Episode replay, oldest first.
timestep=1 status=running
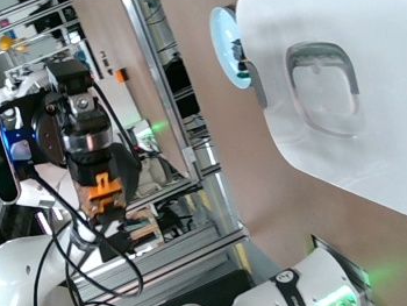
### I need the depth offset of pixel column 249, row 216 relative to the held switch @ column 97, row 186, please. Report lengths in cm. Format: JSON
{"value_cm": 106.2}

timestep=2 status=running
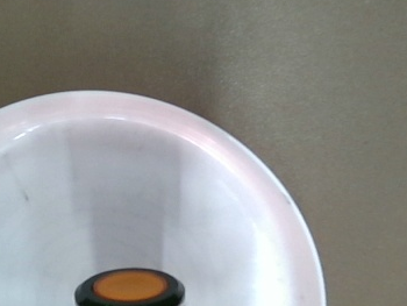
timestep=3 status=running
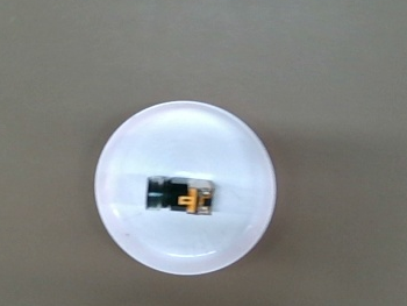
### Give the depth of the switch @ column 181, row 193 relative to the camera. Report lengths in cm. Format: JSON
{"value_cm": 44.4}

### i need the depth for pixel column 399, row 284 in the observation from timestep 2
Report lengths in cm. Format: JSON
{"value_cm": 20.0}

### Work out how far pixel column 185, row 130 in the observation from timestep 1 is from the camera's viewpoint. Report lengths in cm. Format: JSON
{"value_cm": 244.4}

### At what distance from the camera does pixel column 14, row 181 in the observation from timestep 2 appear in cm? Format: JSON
{"value_cm": 18.2}

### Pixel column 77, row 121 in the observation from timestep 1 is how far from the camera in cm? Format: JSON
{"value_cm": 44.6}

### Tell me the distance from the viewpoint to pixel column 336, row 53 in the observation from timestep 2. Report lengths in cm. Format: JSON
{"value_cm": 18.9}

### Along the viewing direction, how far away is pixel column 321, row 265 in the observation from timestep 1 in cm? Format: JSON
{"value_cm": 98.6}

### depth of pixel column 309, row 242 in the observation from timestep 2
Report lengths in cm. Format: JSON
{"value_cm": 17.7}

